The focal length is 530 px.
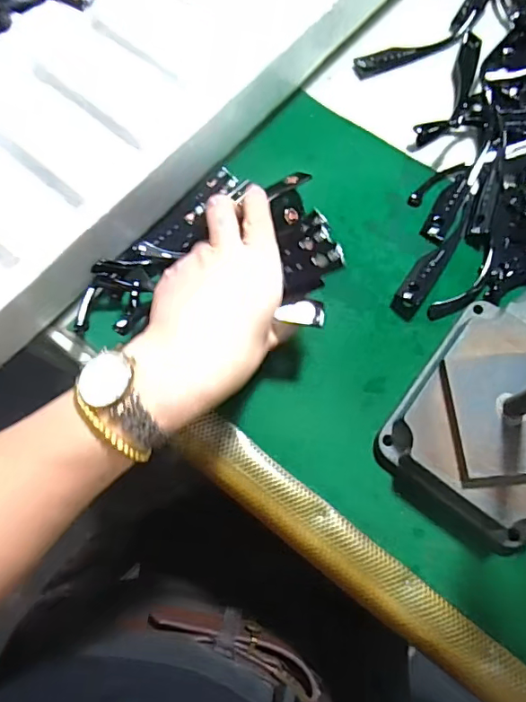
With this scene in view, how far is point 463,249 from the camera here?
42.6cm

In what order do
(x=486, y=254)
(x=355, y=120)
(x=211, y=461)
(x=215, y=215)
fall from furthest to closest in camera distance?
(x=355, y=120), (x=486, y=254), (x=211, y=461), (x=215, y=215)

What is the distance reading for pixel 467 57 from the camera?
48.8cm

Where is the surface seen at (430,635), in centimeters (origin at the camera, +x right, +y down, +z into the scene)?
(10.7, 18.1, 33.7)

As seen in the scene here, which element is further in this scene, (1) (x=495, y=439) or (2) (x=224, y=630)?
(2) (x=224, y=630)

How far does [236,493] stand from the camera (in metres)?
0.361

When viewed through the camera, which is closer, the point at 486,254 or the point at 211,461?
the point at 211,461

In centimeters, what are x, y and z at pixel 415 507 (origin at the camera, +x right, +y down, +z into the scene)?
(10.4, 10.7, 36.0)

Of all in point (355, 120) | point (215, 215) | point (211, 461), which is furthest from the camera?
point (355, 120)

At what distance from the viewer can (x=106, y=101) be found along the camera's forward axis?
0.479 meters

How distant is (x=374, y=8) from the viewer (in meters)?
0.485

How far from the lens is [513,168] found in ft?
1.464

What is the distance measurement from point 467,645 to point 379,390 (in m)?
0.171

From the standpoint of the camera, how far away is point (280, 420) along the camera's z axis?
37.8 cm

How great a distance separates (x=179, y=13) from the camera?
486mm

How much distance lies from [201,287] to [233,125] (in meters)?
0.184

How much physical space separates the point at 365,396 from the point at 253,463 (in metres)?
0.095

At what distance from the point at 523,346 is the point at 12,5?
0.484 meters

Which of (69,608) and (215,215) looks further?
(69,608)

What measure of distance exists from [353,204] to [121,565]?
1.236 ft

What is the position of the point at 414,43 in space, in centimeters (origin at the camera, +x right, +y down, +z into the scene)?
(14.2, -28.9, 49.6)

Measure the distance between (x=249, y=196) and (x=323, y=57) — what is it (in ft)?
0.633

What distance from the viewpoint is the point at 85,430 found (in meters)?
0.266
